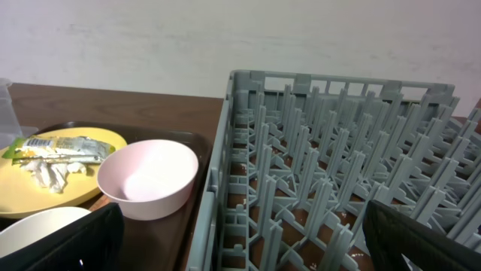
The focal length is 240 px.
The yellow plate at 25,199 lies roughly 333 mm from the fingertips.
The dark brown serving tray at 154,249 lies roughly 202 mm from the fingertips.
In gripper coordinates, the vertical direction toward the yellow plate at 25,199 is down.
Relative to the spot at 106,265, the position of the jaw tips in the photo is higher.
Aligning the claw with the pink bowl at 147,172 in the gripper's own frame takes 128 mm left and 118 mm down.
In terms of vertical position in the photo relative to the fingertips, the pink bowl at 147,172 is further up.
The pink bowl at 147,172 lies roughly 275 mm from the fingertips.
